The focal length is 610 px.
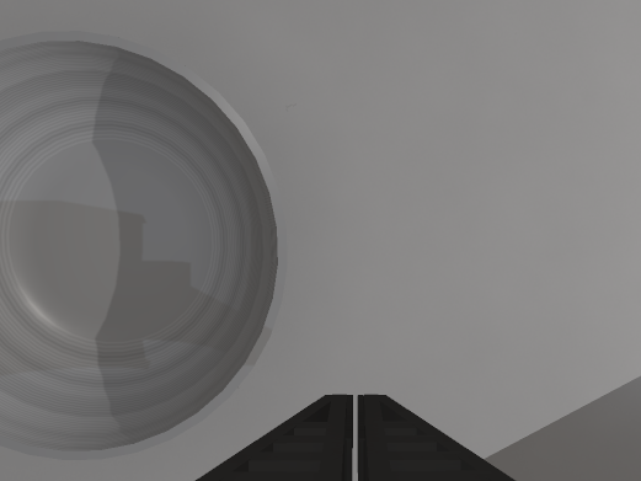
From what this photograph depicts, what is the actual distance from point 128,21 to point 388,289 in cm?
13.4

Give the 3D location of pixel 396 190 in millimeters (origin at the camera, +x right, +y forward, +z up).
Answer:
(28, 221, 18)

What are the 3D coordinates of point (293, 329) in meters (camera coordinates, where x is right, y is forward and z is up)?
(-0.010, 0.229, -0.033)

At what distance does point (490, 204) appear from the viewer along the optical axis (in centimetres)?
21.8

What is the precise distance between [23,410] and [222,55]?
0.453ft

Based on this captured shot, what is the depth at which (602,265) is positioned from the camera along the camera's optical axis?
217 mm

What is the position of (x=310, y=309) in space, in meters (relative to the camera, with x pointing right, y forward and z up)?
(-0.003, 0.227, -0.025)

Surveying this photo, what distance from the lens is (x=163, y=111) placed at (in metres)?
0.21

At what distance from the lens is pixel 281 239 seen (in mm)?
193

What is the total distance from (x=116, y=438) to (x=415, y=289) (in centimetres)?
11.2

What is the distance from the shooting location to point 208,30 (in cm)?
22.1

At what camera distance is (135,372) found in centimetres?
22.4

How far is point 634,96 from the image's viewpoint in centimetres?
21.0

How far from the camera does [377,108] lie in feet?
0.72

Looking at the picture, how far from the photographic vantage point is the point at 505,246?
0.22 m
